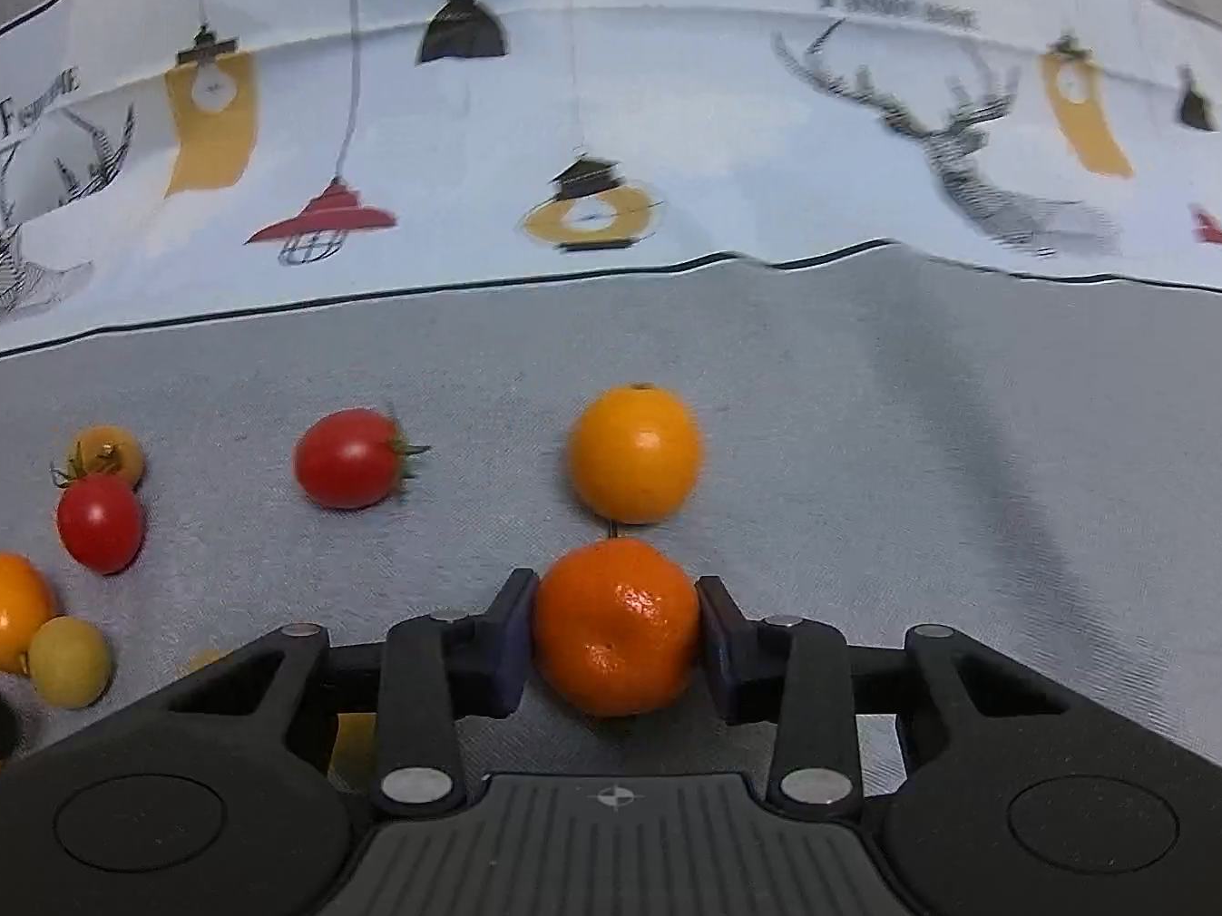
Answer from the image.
Operator: If something is placed just left of the red cherry tomato at 98,516 in the picture, is it on the side of the red cherry tomato at 98,516 that faces the yellow-brown round fruit at 637,450?
Robot: no
Operator: From which side should air be blown at the red cherry tomato at 98,516 to move it away from the photo's middle, right or left?
Robot: right
